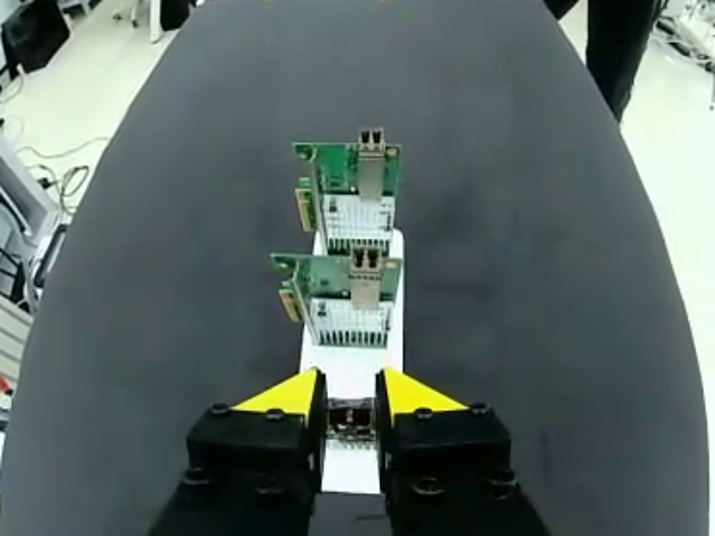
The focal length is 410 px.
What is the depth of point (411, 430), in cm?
8.2
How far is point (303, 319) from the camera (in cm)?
25.4
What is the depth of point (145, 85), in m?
0.536
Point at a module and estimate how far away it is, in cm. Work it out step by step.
Position in the image: (345, 199)
Opposite edges: (295, 191), (397, 191)
Apparent span = 397 − 295 = 102 px
Real span ≈ 6.8 cm
Depth = focal length × real span / apparent span = 410 × 6.8 / 102 = 27.3 cm
